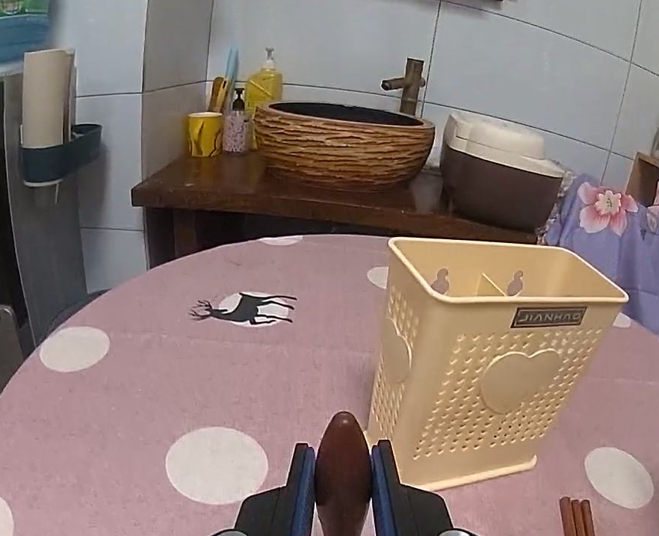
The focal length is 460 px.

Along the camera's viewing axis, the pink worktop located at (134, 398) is 330 millimeters out.
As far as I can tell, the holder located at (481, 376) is 234 millimeters from the camera.
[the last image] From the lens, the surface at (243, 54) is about 1138 millimeters away.
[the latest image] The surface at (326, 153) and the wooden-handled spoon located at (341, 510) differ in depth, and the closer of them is the wooden-handled spoon located at (341, 510).
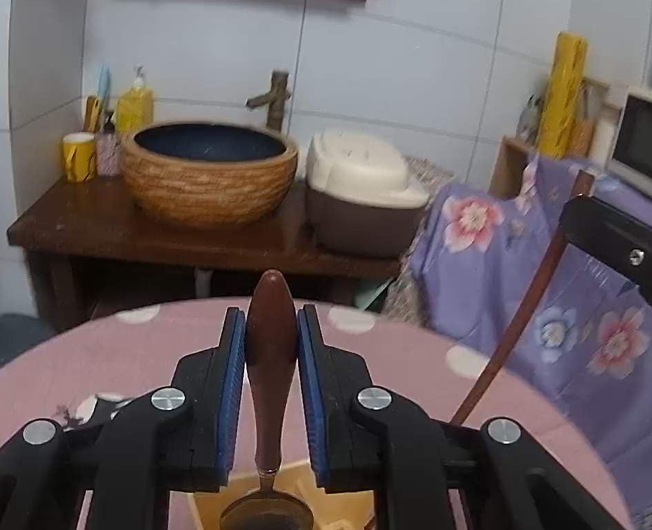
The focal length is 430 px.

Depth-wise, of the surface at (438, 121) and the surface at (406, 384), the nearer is the surface at (406, 384).
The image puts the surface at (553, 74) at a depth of 989 millimeters.
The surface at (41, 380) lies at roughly 402 millimeters from the camera.
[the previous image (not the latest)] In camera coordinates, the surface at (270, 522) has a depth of 81 millimeters.
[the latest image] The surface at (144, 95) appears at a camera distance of 943 millimeters.
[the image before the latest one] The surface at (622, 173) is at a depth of 1203 millimeters.
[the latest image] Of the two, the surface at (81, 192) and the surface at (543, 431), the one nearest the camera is the surface at (543, 431).
